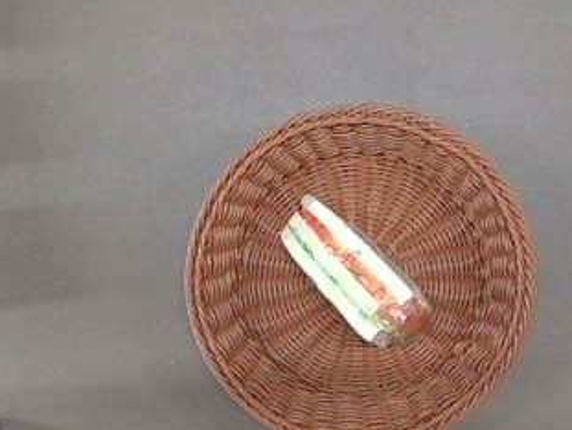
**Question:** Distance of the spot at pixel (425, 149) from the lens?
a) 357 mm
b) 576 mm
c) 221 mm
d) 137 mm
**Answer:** b

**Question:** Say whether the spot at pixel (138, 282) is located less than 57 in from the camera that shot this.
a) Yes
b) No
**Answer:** a

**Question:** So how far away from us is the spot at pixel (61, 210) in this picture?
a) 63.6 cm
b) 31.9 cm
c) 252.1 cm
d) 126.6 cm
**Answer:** a

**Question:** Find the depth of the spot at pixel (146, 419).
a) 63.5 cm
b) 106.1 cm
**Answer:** a

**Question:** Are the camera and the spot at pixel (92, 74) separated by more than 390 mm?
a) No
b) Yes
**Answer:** b

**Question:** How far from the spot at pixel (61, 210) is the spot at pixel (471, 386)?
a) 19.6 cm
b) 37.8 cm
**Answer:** b

